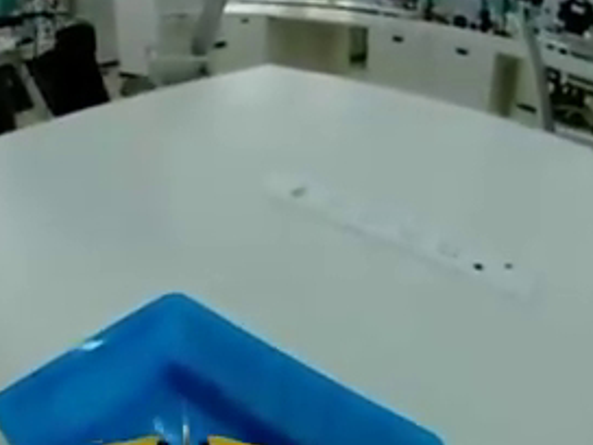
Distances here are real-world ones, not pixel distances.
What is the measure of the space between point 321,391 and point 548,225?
391mm

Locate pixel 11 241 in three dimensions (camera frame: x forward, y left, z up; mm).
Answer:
(366, 259, -18)

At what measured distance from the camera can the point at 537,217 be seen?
0.487 m

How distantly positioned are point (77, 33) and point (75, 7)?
0.172 m

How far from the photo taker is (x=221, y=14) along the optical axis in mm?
2002

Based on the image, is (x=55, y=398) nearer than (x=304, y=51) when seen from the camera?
Yes

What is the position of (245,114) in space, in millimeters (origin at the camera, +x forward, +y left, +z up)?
(731, 79, 174)

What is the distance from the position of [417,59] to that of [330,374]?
2466mm

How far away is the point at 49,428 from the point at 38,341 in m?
0.097

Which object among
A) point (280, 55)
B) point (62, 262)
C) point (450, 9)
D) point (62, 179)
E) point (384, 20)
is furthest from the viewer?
point (450, 9)

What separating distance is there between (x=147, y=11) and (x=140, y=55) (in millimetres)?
444

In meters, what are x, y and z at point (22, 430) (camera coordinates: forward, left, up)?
(0.169, 0.119, -0.098)

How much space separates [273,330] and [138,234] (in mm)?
167

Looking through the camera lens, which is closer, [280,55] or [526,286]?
[526,286]

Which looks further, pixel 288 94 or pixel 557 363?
pixel 288 94

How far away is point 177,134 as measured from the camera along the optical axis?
633 mm

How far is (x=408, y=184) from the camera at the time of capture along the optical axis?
532 mm

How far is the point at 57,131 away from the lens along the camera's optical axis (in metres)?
0.640

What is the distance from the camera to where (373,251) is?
0.402 meters

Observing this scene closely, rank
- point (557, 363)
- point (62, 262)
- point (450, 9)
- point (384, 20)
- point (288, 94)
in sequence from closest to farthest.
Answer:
point (557, 363) → point (62, 262) → point (288, 94) → point (384, 20) → point (450, 9)

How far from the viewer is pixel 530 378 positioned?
10.91 inches

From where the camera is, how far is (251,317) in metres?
0.316

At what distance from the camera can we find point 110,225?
404mm
